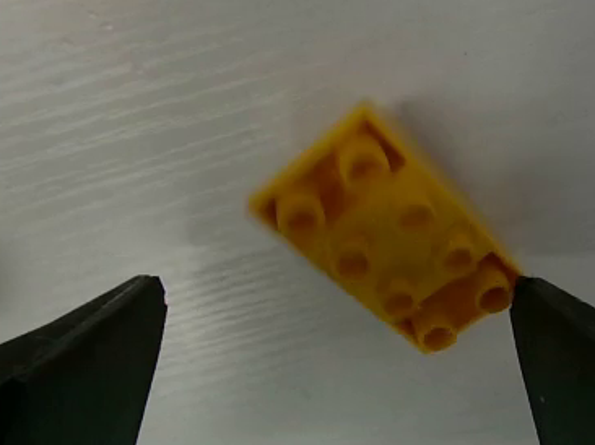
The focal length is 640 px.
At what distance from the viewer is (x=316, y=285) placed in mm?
167

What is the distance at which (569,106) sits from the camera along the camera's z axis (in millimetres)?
143

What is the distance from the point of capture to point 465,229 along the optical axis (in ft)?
0.434

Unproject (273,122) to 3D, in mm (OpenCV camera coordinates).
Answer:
(-5, -24, 152)

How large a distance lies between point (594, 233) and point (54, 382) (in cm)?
12.4

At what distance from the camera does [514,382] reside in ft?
0.563

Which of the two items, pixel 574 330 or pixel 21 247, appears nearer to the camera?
pixel 574 330

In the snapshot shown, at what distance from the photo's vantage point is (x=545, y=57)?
0.140 m

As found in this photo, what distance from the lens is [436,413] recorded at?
0.178 meters

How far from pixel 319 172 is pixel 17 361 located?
0.207 ft

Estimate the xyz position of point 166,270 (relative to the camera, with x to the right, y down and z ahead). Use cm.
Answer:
(-3.4, 1.2, 17.0)

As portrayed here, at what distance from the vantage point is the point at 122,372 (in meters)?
0.128

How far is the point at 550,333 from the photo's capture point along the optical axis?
12.0 cm

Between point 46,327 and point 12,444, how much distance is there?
30 millimetres

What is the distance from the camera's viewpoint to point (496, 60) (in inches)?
5.56

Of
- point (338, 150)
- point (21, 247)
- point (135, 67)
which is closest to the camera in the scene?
point (338, 150)

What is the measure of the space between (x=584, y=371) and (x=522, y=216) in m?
0.058

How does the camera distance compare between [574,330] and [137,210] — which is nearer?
[574,330]

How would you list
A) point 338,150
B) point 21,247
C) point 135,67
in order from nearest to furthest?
point 338,150 < point 135,67 < point 21,247

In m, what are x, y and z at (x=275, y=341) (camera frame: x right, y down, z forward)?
(-0.006, 0.032, 0.174)

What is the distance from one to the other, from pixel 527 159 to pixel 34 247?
0.417ft

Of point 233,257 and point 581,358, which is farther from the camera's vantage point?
point 233,257
